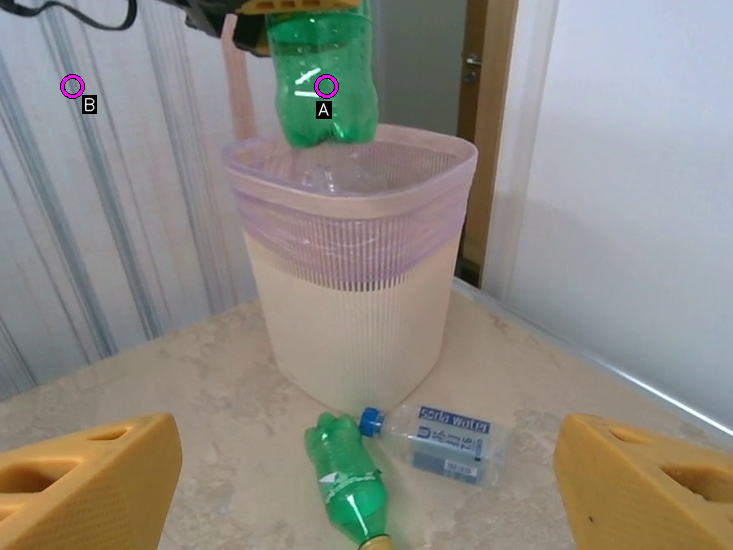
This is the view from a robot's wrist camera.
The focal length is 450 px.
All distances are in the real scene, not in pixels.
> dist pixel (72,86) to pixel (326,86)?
It comes to 49.7 centimetres.
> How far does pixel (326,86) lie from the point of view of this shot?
Pixel (326,86) sits about 25.3 centimetres away.
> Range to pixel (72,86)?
It's about 57.5 centimetres away.
